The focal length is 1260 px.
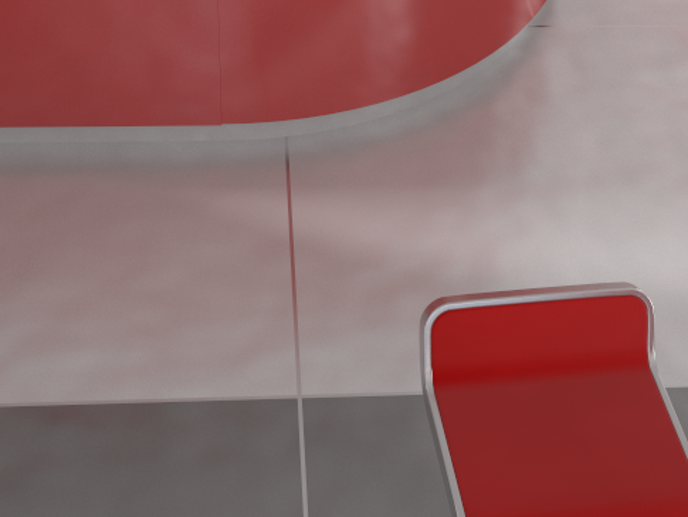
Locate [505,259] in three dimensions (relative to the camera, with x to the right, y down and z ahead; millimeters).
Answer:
(430, 1, 3345)

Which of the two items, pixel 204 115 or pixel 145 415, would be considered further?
pixel 204 115

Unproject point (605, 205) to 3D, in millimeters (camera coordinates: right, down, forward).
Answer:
(731, -149, 3510)

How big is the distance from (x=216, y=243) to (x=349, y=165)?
1.59 ft

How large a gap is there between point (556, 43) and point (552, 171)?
63 centimetres

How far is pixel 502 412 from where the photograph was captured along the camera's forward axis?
2.06 metres

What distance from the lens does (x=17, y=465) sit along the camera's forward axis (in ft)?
9.29

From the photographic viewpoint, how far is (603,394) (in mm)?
2091

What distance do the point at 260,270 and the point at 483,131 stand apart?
868mm

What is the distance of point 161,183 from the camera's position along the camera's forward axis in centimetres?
349

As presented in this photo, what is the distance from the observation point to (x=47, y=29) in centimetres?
327

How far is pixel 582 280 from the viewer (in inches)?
130

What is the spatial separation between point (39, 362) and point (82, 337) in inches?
4.9

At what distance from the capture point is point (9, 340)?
10.1 ft

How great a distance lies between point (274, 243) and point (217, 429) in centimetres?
62

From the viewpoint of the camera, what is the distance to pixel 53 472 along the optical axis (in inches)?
111

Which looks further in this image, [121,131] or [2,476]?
[121,131]

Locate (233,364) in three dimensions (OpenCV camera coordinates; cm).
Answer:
(-27, 25, 306)

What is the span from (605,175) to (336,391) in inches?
43.8

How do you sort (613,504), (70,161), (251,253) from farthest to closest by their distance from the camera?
1. (70,161)
2. (251,253)
3. (613,504)

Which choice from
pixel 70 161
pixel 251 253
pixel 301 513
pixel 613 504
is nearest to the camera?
pixel 613 504

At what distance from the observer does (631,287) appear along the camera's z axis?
2.11m

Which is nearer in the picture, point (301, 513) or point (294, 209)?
point (301, 513)
